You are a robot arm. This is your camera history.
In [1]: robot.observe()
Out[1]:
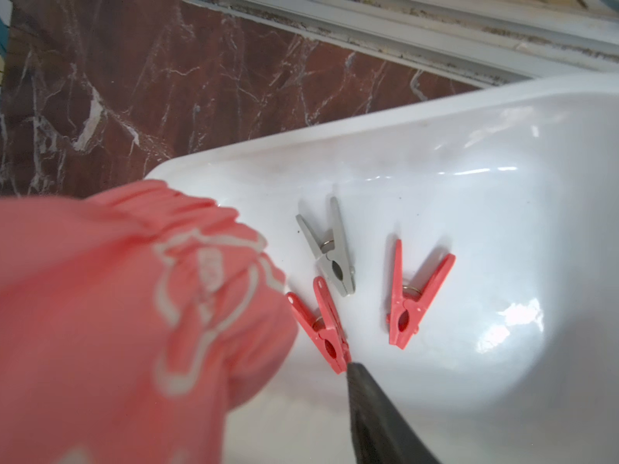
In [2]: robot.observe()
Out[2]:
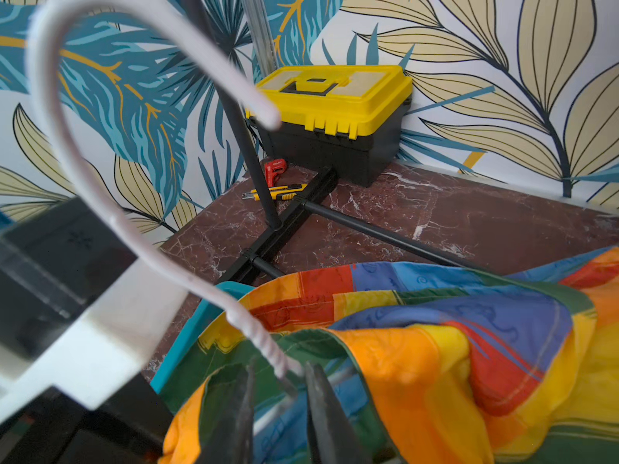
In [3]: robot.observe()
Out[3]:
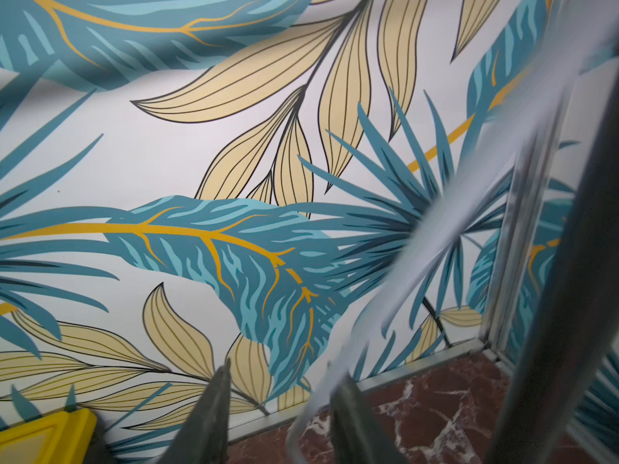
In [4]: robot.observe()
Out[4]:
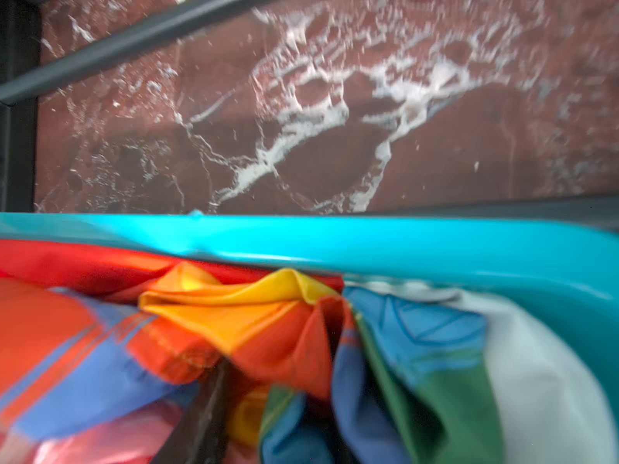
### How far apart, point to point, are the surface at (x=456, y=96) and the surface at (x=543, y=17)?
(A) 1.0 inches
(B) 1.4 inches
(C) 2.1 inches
(C) 2.1 inches

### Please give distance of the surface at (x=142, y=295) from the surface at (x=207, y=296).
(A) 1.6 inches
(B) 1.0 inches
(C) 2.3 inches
(B) 1.0 inches

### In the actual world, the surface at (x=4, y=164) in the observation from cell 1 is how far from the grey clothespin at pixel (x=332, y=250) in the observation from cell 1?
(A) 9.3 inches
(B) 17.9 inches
(B) 17.9 inches

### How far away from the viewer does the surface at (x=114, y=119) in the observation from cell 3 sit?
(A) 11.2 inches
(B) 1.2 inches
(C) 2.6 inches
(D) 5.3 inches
(A) 11.2 inches

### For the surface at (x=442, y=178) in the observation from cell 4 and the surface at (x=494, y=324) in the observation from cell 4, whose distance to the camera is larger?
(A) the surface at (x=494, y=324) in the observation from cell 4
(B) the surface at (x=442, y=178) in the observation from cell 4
(B) the surface at (x=442, y=178) in the observation from cell 4

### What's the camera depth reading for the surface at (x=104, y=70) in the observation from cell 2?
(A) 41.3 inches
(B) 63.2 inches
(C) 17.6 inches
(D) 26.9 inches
(C) 17.6 inches

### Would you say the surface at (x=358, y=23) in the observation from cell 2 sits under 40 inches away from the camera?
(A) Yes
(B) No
(A) Yes

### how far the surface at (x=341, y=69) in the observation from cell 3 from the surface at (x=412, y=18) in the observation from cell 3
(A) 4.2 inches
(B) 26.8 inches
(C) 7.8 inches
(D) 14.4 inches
(A) 4.2 inches

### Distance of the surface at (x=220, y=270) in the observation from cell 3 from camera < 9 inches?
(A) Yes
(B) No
(B) No

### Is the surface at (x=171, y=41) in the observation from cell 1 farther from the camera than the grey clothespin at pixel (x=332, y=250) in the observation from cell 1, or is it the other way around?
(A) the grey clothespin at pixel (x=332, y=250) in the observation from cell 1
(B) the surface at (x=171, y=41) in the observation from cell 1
(B) the surface at (x=171, y=41) in the observation from cell 1

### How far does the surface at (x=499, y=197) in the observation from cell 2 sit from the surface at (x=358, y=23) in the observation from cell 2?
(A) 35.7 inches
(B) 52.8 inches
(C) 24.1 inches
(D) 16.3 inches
(D) 16.3 inches

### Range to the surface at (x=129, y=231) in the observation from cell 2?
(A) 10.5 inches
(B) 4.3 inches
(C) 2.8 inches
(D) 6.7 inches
(C) 2.8 inches

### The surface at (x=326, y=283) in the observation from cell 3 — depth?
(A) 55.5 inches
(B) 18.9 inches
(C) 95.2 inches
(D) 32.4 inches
(B) 18.9 inches

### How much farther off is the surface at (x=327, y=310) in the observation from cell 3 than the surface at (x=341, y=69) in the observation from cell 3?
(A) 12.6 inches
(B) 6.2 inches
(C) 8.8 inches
(B) 6.2 inches

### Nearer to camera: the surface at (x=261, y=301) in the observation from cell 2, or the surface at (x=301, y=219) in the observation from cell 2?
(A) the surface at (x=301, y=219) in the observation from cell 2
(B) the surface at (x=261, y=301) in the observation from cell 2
(B) the surface at (x=261, y=301) in the observation from cell 2

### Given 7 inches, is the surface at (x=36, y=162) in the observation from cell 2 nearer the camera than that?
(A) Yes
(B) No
(B) No

